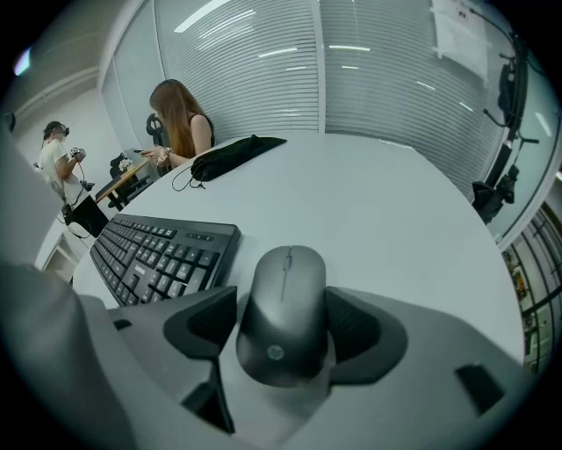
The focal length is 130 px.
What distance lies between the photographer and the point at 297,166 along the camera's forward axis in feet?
0.94

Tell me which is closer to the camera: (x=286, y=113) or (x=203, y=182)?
(x=203, y=182)

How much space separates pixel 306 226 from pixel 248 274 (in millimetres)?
87

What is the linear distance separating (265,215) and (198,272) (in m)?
0.11

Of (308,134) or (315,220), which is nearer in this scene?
(315,220)

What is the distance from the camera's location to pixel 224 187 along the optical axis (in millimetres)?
256

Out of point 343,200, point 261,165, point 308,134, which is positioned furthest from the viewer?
point 308,134

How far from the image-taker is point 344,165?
0.897 ft

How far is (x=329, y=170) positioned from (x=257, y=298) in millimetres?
270

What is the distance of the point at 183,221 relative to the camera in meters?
0.16

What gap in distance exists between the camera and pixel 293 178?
0.808ft

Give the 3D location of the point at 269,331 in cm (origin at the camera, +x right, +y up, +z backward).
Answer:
(-0.7, -6.5, -6.5)

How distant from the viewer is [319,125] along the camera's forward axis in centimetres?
54.1

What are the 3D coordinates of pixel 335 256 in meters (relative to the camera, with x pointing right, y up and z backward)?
(0.055, -0.034, -0.128)

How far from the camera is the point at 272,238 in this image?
15.2 cm

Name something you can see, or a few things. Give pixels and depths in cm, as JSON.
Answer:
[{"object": "keyboard", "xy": [162, 255], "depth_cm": 12.0}, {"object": "dark grey mouse", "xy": [283, 308], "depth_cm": 7.3}]

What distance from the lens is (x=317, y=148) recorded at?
38.2cm

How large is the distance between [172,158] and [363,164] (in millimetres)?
904
